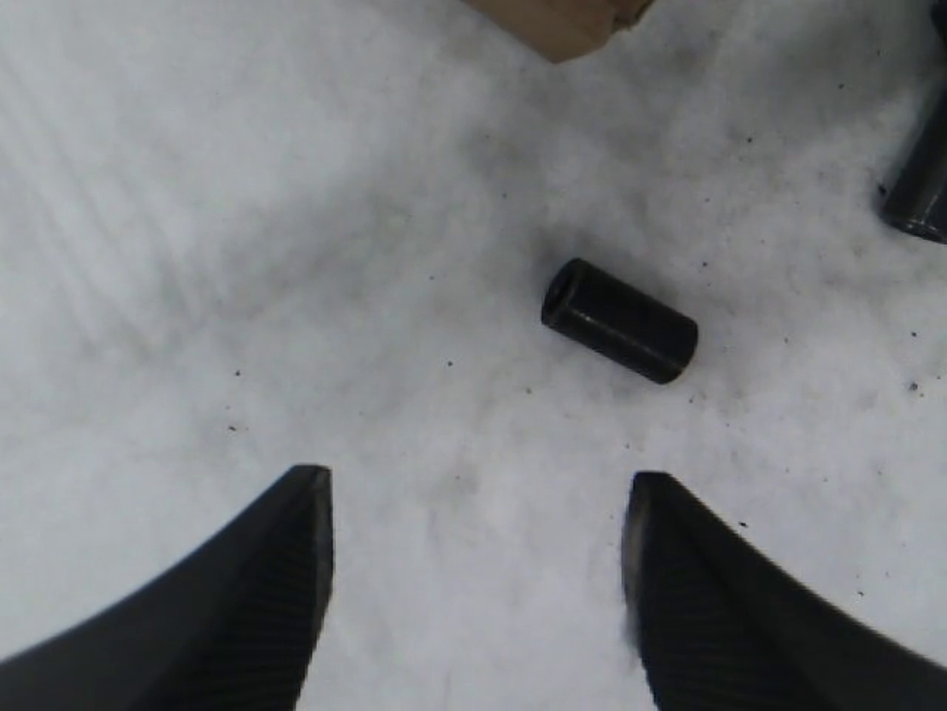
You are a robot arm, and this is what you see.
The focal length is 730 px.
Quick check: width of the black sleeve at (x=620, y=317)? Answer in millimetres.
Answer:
Roughly 16 mm
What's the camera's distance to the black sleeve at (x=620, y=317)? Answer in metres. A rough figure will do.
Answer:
Roughly 0.16 m
